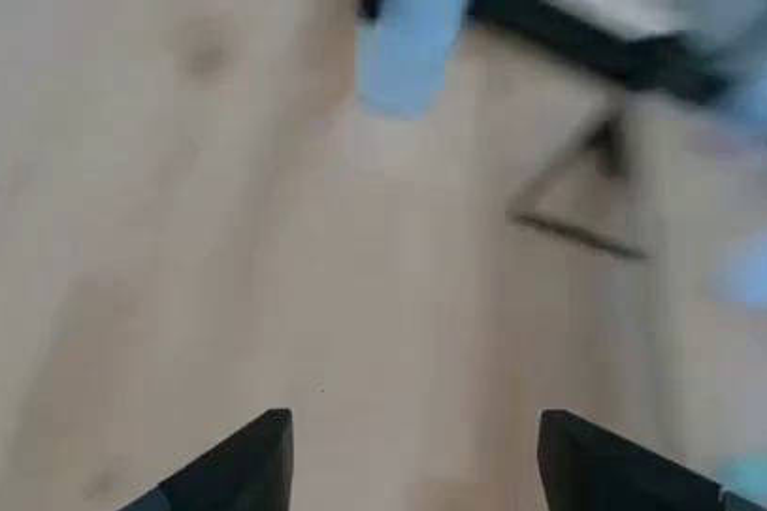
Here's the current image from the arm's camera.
The picture puts the white bottle near [406, 44] at a depth of 20 centimeters.
Aligning the fingers with the white bottle near [406, 44], as seen in the wrist camera, takes a vertical move of 8 centimeters up.
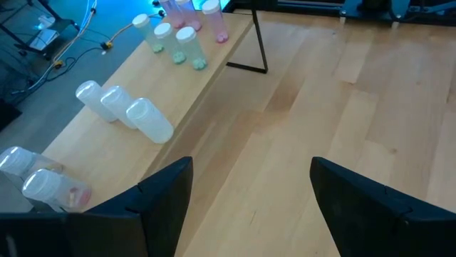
The picture puts the white ribbed cap near [16, 157] at a depth of 28 centimeters.
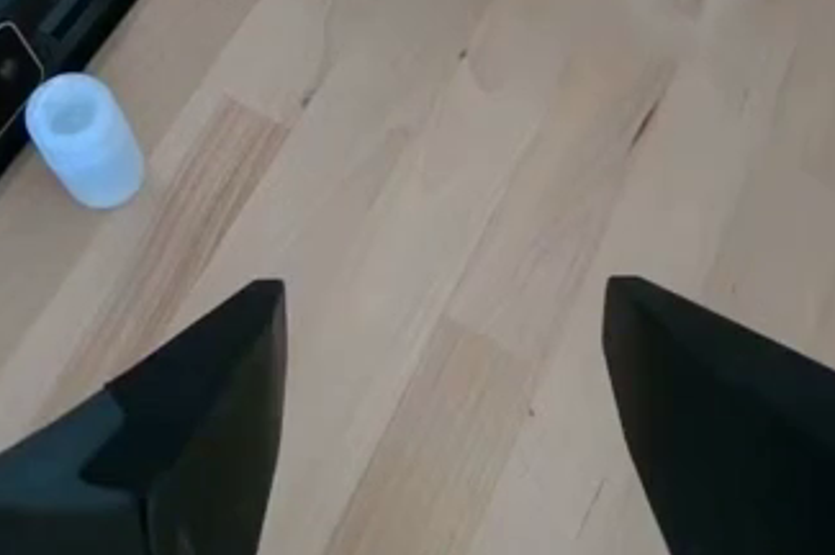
The picture puts the white cap at a depth of 31 centimeters.
